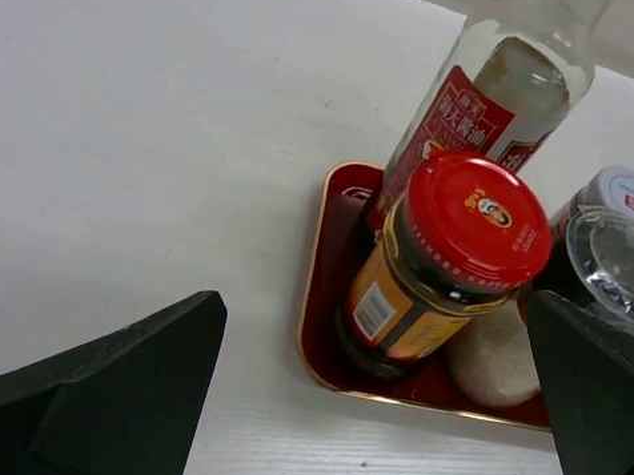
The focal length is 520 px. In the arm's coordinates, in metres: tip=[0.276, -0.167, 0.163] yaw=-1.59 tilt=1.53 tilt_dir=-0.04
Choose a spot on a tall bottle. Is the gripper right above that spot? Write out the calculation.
Tall bottle: at (506, 92)
Where the gripper would land: (267, 444)
Error right in the picture ≈ 0.054 m
Error up in the picture ≈ 0.108 m
Picture right, in the arm's axes = (cos(yaw), sin(yaw)) = (cos(-1.59), sin(-1.59)) = (-0.019, -1.000)
Picture up, in the arm's axes = (-sin(yaw), cos(yaw)) = (1.000, -0.019)
Move = error right × picture right + error up × picture up = 0.054 × (-0.019, -1.000) + 0.108 × (1.000, -0.019) = (0.107, -0.056) m
Goal = tip + move = (0.276, -0.167) + (0.107, -0.056) = (0.383, -0.223) m
Distance to move = √(0.107² + (-0.056)²) = 0.121 m
Lined up (within 0.02 m)? 0.121 ≥ 0.02, so no
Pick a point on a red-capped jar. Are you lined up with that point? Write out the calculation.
Red-capped jar: at (460, 252)
Where the gripper would land: (267, 444)
Error right in the picture ≈ 0.039 m
Error up in the picture ≈ 0.038 m
Picture right, in the arm's axes = (cos(yaw), sin(yaw)) = (cos(-1.59), sin(-1.59)) = (-0.019, -1.000)
Picture up, in the arm's axes = (-sin(yaw), cos(yaw)) = (1.000, -0.019)
Move = error right × picture right + error up × picture up = 0.039 × (-0.019, -1.000) + 0.038 × (1.000, -0.019) = (0.037, -0.040) m
Goal = tip + move = (0.276, -0.167) + (0.037, -0.040) = (0.313, -0.207) m
Distance to move = √(0.037² + (-0.040)²) = 0.054 m
Lined up (within 0.02 m)? 0.054 ≥ 0.02, so no
